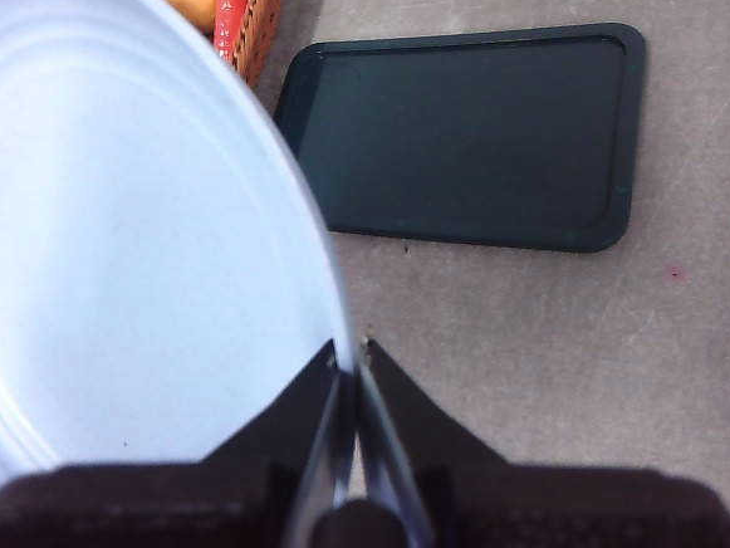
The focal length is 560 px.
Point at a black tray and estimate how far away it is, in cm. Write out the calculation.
Pixel: (489, 138)
Endpoints: (277, 112), (635, 140)
Size in the image = sqrt((635 - 277)^2 + (140 - 112)^2) = 359 px
Physical size: about 26.9 cm
Distance from the camera = focal length * physical size / size in the image = 560 * 26.9 / 359 = 42.0 cm
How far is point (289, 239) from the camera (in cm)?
14.1
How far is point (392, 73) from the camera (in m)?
0.448
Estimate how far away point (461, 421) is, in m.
0.335
